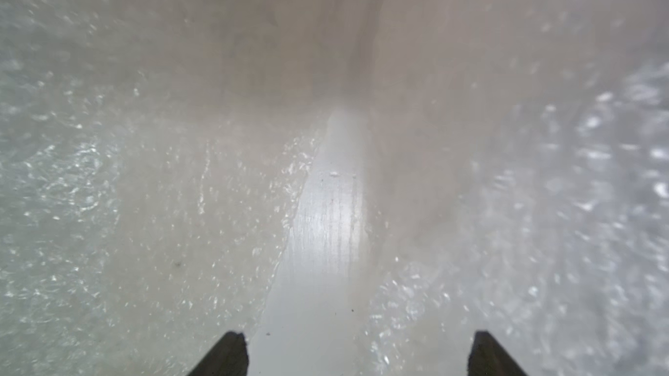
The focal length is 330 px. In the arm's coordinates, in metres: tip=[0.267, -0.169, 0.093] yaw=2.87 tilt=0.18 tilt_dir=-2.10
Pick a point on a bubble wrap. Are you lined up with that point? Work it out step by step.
Bubble wrap: pixel (120, 50)
Spot straight below the gripper: (351, 215)
Error right in the image ~ -0.102 m
Error up in the image ~ 0.080 m
Image right, in the arm's axes = (cos(yaw), sin(yaw)) = (cos(2.87), sin(2.87)) = (-0.963, 0.268)
Image up, in the arm's axes = (-sin(yaw), cos(yaw)) = (-0.268, -0.963)
Move = error right * image right + error up * image up = -0.102 * (-0.963, 0.268) + 0.080 * (-0.268, -0.963) = (0.077, -0.104) m
New position = tip + move = (0.267, -0.169) + (0.077, -0.104) = (0.344, -0.273) m
Length of the move = sqrt(0.077**2 + (-0.104)**2) = 0.129 m
Lined up (within 0.02 m)? 0.129 >= 0.02, so no
